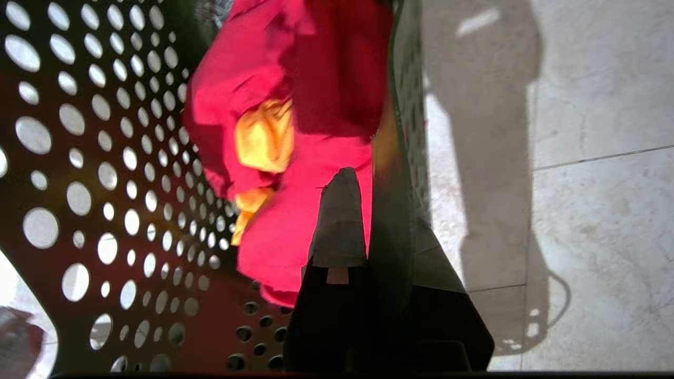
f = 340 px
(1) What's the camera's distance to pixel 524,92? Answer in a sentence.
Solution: The distance from the camera to pixel 524,92 is 415 mm.
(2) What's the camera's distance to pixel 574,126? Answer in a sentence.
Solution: The distance from the camera to pixel 574,126 is 431 mm.
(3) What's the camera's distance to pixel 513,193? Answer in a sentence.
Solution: The distance from the camera to pixel 513,193 is 478 mm.
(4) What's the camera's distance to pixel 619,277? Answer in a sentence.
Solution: The distance from the camera to pixel 619,277 is 537 mm.
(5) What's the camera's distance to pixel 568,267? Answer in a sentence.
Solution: The distance from the camera to pixel 568,267 is 534 mm.
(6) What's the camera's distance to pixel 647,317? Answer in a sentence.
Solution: The distance from the camera to pixel 647,317 is 571 mm.
